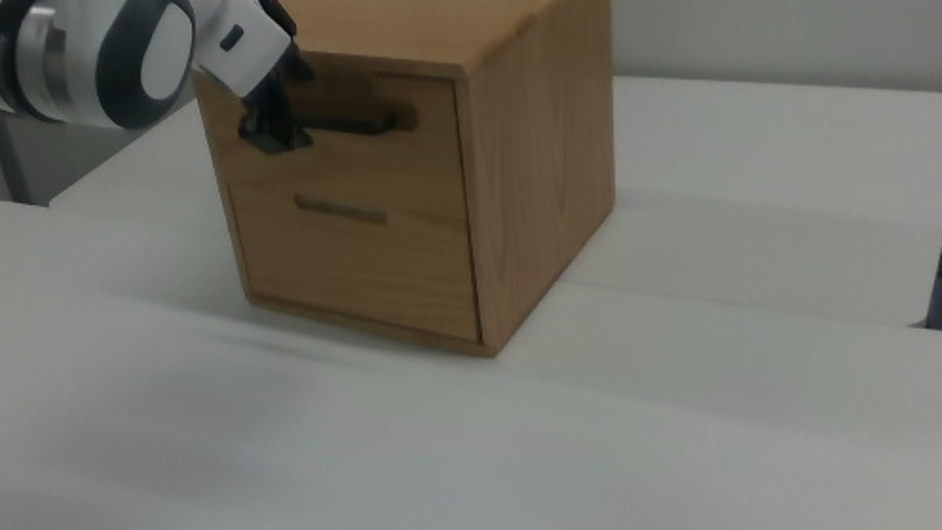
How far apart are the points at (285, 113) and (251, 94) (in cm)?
4.3
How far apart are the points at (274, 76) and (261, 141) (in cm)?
5.9
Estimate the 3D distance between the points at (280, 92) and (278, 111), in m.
0.019
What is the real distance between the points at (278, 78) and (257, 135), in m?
0.054
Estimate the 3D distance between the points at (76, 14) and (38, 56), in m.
0.045
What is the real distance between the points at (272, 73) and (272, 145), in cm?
6.8
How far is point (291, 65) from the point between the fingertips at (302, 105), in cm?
3.9
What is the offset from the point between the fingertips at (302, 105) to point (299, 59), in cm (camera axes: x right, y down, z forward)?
-0.2, -4.1, -1.6
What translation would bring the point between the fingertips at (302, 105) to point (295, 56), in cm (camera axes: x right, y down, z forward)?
-0.5, -4.3, -2.3
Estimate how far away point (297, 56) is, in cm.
109.9
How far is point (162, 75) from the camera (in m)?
0.843
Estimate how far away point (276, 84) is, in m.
1.031
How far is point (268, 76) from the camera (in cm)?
102.6
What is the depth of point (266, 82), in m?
1.029
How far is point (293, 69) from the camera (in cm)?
112.4
